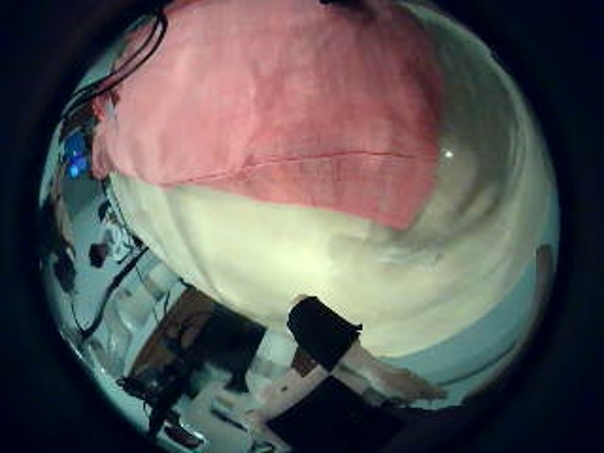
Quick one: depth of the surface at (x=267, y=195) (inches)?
3.6
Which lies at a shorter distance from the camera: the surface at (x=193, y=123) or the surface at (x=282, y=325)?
surface at (x=193, y=123)
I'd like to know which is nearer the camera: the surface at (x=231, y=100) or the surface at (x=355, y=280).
surface at (x=231, y=100)
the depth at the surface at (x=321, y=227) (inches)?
3.7
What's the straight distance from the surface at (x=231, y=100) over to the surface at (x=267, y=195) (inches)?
2.6
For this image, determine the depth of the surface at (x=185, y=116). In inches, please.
3.0
